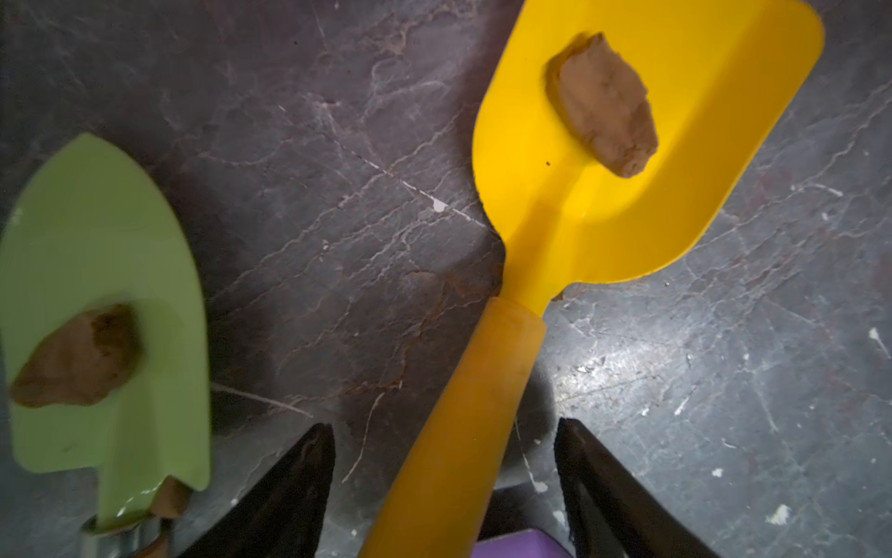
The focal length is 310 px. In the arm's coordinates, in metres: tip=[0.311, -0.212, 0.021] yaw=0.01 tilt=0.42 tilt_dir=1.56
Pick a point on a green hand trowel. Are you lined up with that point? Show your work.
Green hand trowel: at (94, 247)
Where the gripper would land: (445, 430)
Offset right in the picture ≈ -0.102 m
Offset up in the picture ≈ 0.057 m
Picture right, in the arm's axes = (cos(yaw), sin(yaw)) = (cos(0.01), sin(0.01)) = (1.000, 0.010)
Picture up, in the arm's axes = (-sin(yaw), cos(yaw)) = (-0.010, 1.000)
Move = offset right × picture right + offset up × picture up = -0.102 × (1.000, 0.010) + 0.057 × (-0.010, 1.000) = (-0.103, 0.056) m
Goal = tip + move = (0.311, -0.212) + (-0.103, 0.056) = (0.208, -0.156) m
Length of the move = √((-0.103)² + 0.056²) = 0.117 m
Lined up (within 0.02 m)? 0.117 ≥ 0.02, so no
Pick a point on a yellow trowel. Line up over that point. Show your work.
Yellow trowel: at (723, 61)
Where the gripper would land: (445, 430)
Offset right in the picture ≈ 0.081 m
Offset up in the picture ≈ 0.105 m
Picture right, in the arm's axes = (cos(yaw), sin(yaw)) = (cos(0.01), sin(0.01)) = (1.000, 0.010)
Picture up, in the arm's axes = (-sin(yaw), cos(yaw)) = (-0.010, 1.000)
Move = offset right × picture right + offset up × picture up = 0.081 × (1.000, 0.010) + 0.105 × (-0.010, 1.000) = (0.080, 0.106) m
Goal = tip + move = (0.311, -0.212) + (0.080, 0.106) = (0.391, -0.106) m
Length of the move = √(0.080² + 0.106²) = 0.133 m
Lined up already (within 0.02 m)? 0.133 ≥ 0.02, so no
